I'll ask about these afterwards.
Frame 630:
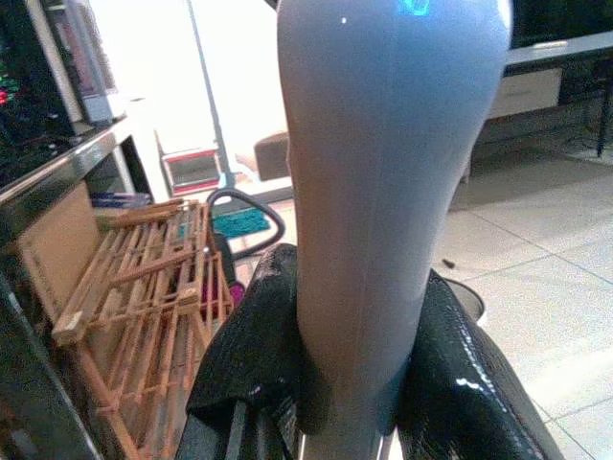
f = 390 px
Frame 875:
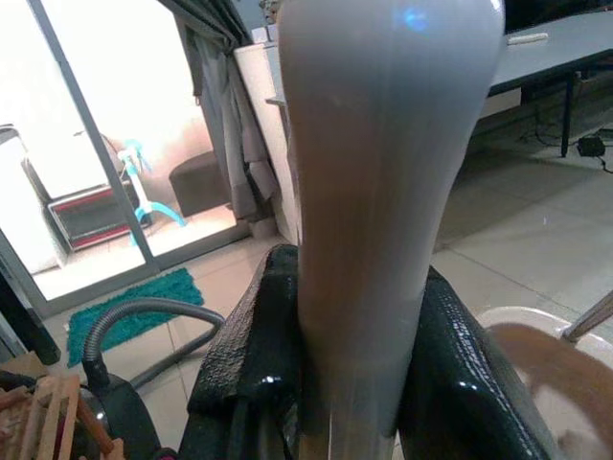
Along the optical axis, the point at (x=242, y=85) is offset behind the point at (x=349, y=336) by 52.4 inches.
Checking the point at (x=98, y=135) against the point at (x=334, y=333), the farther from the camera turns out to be the point at (x=98, y=135).
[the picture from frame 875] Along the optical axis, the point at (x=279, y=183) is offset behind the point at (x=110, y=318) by 23.5 inches.
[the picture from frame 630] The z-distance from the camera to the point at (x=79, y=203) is 35.1 inches.
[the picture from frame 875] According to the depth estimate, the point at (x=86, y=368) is 32.5 inches from the camera.
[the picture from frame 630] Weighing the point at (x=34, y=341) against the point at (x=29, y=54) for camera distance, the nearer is the point at (x=34, y=341).
